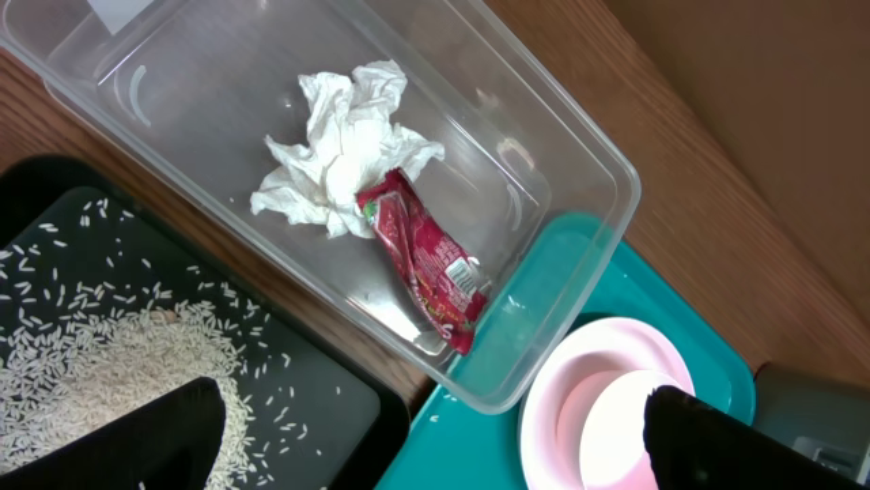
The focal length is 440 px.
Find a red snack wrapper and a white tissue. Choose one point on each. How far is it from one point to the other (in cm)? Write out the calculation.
Red snack wrapper: at (430, 259), depth ~ 31.0 cm
White tissue: at (358, 147), depth ~ 27.5 cm
Offset across the image ~ 8.3 cm
Depth offset = 31.0 - 27.5 = 3.5 cm
Straight-line distance = sqrt(offset across the image**2 + depth offset**2) = sqrt(8.3**2 + 3.5**2) = 9.0 cm
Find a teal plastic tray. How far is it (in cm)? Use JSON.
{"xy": [460, 451], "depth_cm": 34.3}
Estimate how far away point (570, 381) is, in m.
0.362
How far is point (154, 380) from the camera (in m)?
0.273
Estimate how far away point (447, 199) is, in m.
0.350
